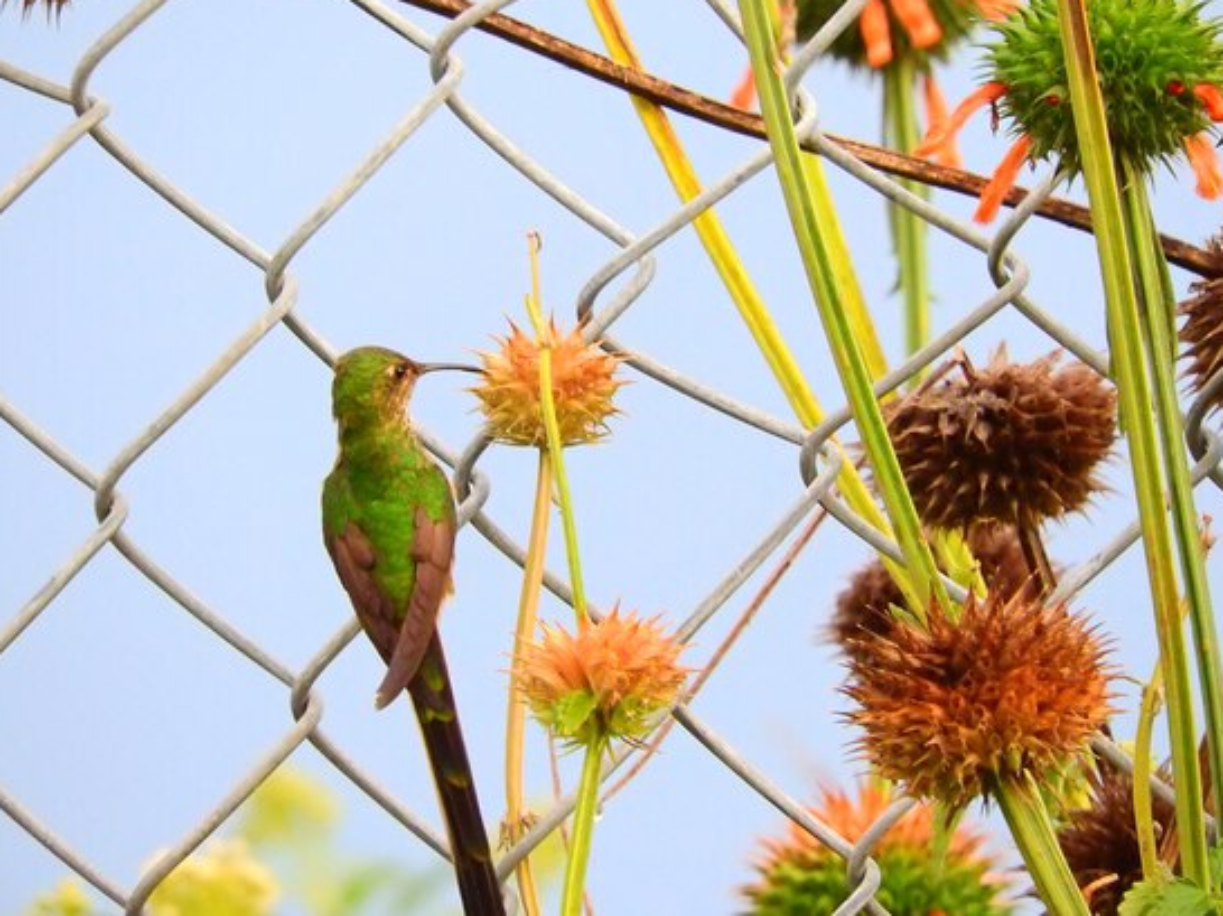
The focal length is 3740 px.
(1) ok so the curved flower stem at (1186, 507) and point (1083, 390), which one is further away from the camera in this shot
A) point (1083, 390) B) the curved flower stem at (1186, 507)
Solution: A
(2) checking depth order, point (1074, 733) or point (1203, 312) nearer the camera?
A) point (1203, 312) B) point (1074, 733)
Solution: B
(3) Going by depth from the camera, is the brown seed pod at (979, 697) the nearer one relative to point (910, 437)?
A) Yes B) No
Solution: A
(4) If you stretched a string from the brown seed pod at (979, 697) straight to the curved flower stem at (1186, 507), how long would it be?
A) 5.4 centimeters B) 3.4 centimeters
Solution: A
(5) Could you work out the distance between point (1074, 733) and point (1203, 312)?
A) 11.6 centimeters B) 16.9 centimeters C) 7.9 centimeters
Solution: B
